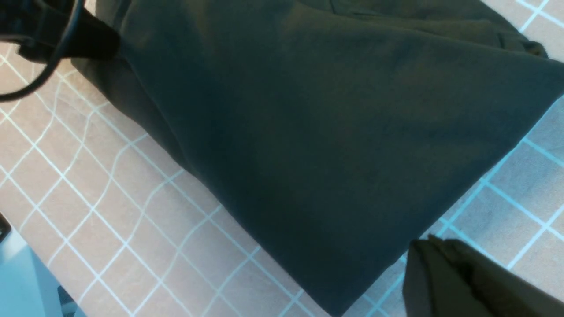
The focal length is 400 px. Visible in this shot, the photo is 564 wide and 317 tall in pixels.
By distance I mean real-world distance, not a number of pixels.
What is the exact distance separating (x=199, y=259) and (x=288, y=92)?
0.157 metres

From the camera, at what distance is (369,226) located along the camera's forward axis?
273 millimetres

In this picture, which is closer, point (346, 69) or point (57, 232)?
point (346, 69)

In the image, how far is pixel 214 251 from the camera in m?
0.331

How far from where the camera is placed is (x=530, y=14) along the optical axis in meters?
0.287

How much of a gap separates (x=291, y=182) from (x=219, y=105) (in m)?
0.087

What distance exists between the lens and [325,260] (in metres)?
0.281

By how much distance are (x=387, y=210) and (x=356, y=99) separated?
0.081m

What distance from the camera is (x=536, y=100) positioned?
0.842 feet

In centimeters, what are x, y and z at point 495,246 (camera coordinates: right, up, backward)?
(14.0, -5.5, -27.3)

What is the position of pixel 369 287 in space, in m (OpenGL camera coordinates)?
(0.056, -0.085, -0.280)

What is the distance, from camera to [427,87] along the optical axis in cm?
27.3

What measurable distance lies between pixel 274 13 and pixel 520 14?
0.180 m

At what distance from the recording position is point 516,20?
0.951ft

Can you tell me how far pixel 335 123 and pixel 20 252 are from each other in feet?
1.203

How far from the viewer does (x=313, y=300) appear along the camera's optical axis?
28.5 cm

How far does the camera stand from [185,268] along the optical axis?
13.24 inches

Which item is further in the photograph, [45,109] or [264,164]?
[45,109]

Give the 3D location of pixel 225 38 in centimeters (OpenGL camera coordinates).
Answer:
(-5.1, 10.1, -31.6)

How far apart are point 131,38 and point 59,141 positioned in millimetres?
139
